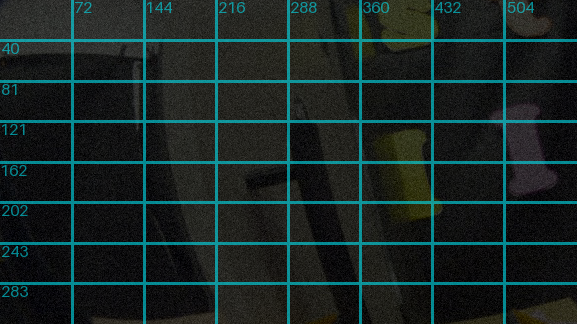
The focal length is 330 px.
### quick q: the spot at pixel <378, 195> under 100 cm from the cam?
Yes

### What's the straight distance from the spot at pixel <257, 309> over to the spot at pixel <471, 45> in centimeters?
106.6 cm

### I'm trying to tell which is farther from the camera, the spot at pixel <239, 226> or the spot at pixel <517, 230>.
The spot at pixel <517, 230>

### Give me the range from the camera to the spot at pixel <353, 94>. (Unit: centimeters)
46.4 cm

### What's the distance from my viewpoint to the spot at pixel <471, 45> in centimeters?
86.2 cm

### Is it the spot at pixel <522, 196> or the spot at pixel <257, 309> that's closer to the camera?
The spot at pixel <257, 309>

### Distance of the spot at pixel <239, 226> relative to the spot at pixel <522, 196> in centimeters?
93.1 cm

